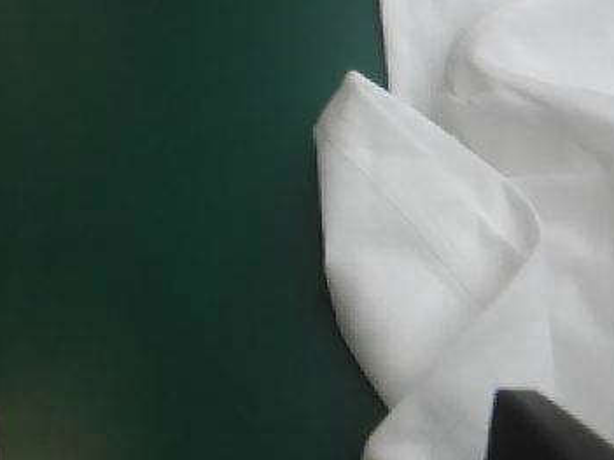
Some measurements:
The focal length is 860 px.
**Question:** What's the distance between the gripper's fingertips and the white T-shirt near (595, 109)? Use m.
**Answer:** About 0.222m straight-line.

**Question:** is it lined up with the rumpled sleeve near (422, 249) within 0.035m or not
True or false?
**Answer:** false

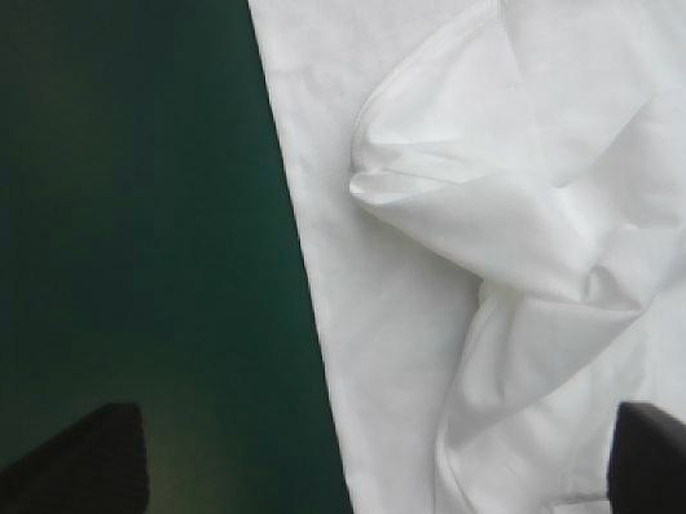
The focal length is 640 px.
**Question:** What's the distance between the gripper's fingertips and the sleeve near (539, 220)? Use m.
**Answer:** About 0.154m straight-line.

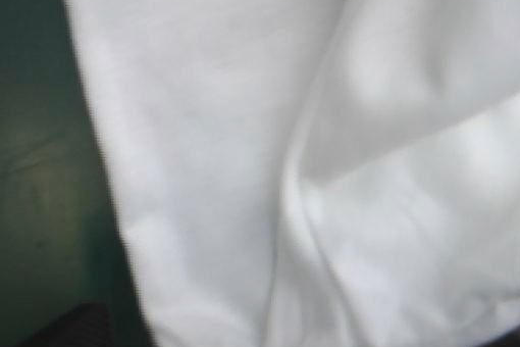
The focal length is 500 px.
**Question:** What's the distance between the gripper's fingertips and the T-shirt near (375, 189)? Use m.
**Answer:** About 0.040m straight-line.

